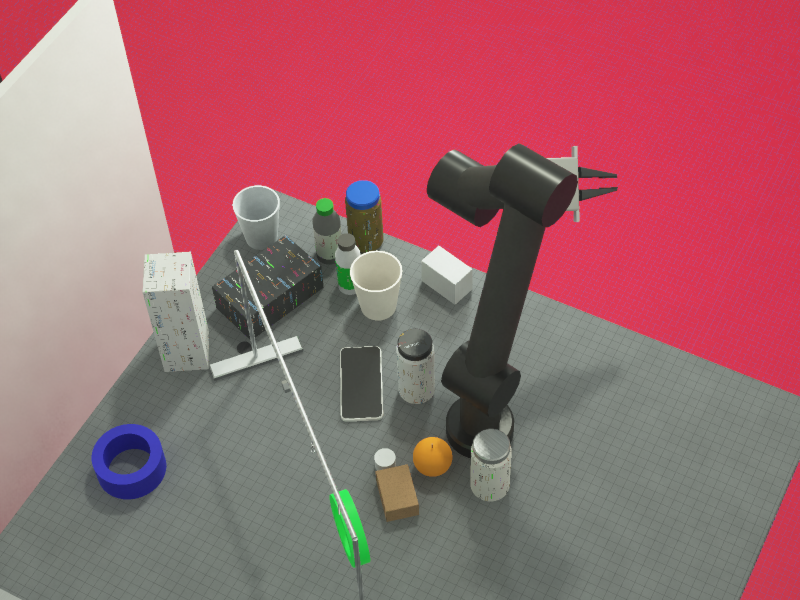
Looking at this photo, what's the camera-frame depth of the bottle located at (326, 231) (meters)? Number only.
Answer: 2.62
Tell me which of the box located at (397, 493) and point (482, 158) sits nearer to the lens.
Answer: box located at (397, 493)
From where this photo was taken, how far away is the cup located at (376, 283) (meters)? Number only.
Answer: 2.63
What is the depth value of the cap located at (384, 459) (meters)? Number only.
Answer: 2.42
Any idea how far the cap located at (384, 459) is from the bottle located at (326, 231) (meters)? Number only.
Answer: 0.44
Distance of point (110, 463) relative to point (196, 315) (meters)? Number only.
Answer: 0.28
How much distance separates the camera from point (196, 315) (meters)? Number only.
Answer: 2.45
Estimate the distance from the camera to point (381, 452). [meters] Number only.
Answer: 2.43
